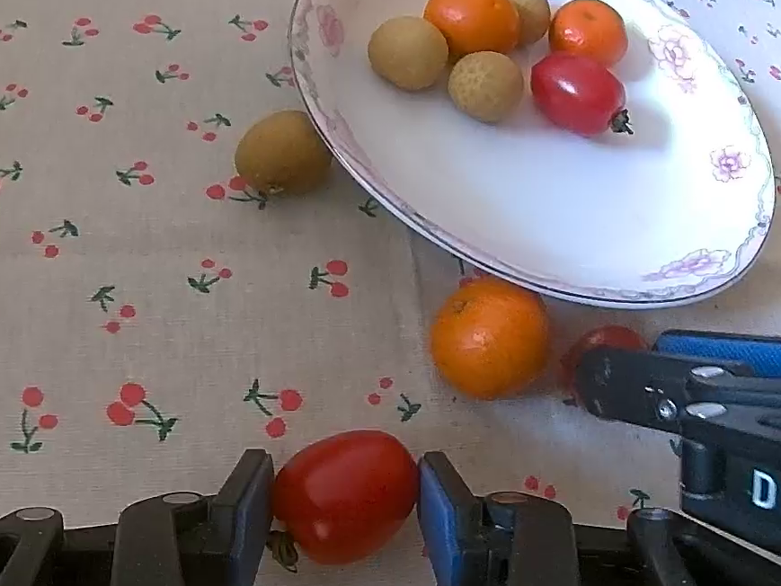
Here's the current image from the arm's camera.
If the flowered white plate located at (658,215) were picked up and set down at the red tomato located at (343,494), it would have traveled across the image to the left.
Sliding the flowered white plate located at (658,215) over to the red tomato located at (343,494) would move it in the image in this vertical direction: down.
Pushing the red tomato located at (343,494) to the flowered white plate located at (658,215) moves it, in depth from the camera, farther
